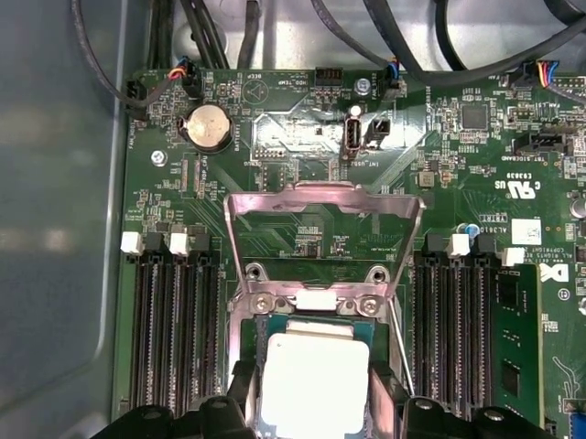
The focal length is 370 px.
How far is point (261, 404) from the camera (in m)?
0.150
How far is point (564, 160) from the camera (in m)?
0.164
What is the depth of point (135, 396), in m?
0.159
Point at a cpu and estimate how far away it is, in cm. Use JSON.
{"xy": [316, 383], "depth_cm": 14.6}
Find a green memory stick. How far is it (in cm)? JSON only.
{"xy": [516, 338], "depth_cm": 13.8}
